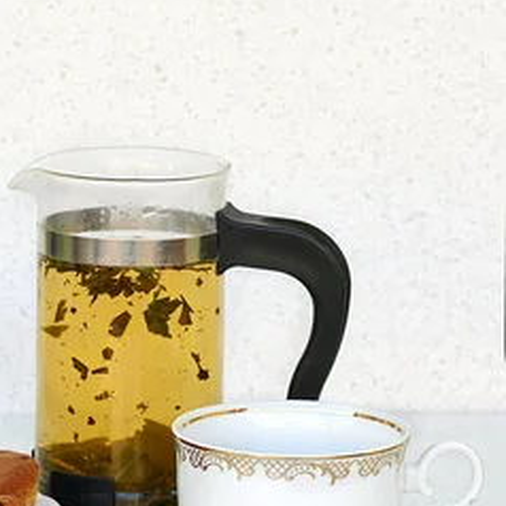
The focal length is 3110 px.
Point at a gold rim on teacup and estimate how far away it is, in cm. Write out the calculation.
Pixel: (290, 460)
Opposite edges: (175, 443), (405, 449)
Apparent span = sqrt((405 - 175)^2 + (449 - 443)^2) = 230 px
True span ≈ 9.0 cm
Distance from the camera = focal length * true span / apparent span = 3110 * 9.0 / 230 = 121.7 cm
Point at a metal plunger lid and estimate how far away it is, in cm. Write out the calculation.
Pixel: (128, 237)
Opposite edges: (39, 237), (215, 239)
Apparent span = sqrt((215 - 39)^2 + (239 - 237)^2) = 176 px
True span ≈ 7.5 cm
Distance from the camera = focal length * true span / apparent span = 3110 * 7.5 / 176 = 132.5 cm
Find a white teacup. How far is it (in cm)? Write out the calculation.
Pixel: (300, 498)
Opposite edges: (179, 504), (479, 490)
Apparent span = sqrt((479 - 179)^2 + (504 - 490)^2) = 300 px
True span ≈ 11.8 cm
Distance from the camera = focal length * true span / apparent span = 3110 * 11.8 / 300 = 122.3 cm
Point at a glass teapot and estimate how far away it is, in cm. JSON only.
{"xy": [147, 326], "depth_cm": 130.4}
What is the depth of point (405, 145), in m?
1.618
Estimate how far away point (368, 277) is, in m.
1.631
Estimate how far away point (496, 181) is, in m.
1.628
